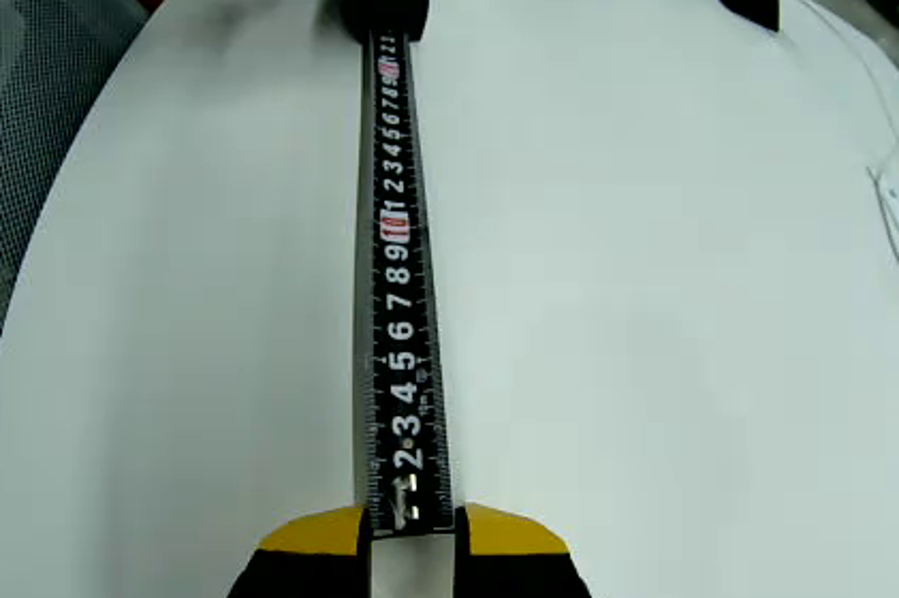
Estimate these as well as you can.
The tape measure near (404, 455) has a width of 2.4 centimeters.
